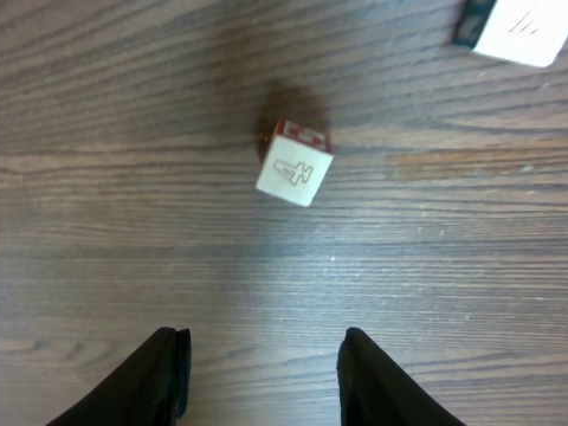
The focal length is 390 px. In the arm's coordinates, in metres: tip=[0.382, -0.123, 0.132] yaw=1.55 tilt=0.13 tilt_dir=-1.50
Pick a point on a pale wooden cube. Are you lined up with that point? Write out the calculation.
Pale wooden cube: pixel (301, 154)
Spot straight below the gripper: (276, 186)
Offset right in the image ≈ 0.011 m
Offset up in the image ≈ 0.016 m
Image right, in the arm's axes = (cos(yaw), sin(yaw)) = (cos(1.55), sin(1.55)) = (0.021, 1.000)
Image up, in the arm's axes = (-sin(yaw), cos(yaw)) = (-1.000, 0.021)
Move = offset right × image right + offset up × image up = 0.011 × (0.021, 1.000) + 0.016 × (-1.000, 0.021) = (-0.016, 0.011) m
New position = tip + move = (0.382, -0.123) + (-0.016, 0.011) = (0.366, -0.112) m
Length of the move = √((-0.016)² + 0.011²) = 0.019 m
Lined up (within 0.02 m)? 0.019 < 0.02, so yes
